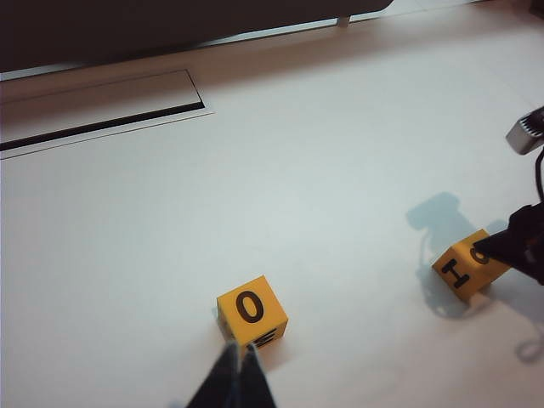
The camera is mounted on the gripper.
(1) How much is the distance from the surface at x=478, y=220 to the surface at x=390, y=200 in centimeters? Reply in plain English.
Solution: About 11.7 cm.
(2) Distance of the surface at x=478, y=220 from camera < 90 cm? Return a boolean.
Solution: True
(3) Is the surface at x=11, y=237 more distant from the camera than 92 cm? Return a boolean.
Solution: False
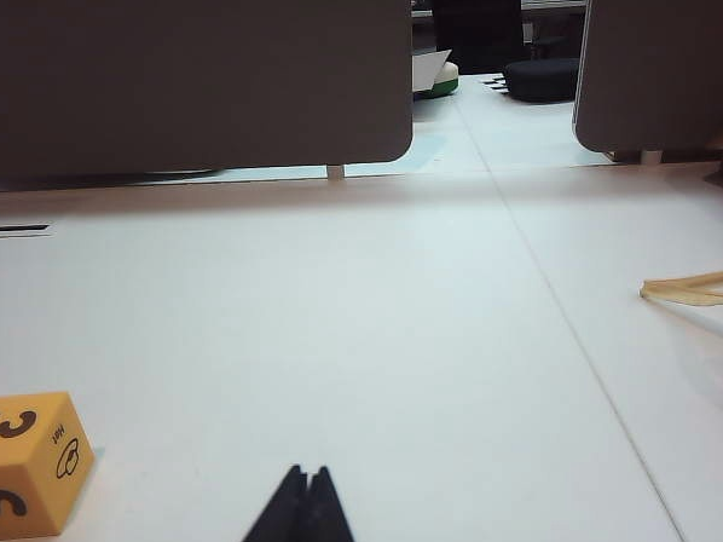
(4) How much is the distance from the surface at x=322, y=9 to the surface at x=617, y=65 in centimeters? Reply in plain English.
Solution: About 34.8 cm.
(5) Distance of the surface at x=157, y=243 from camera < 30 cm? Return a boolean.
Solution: False
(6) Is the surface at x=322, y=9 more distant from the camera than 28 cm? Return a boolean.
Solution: True
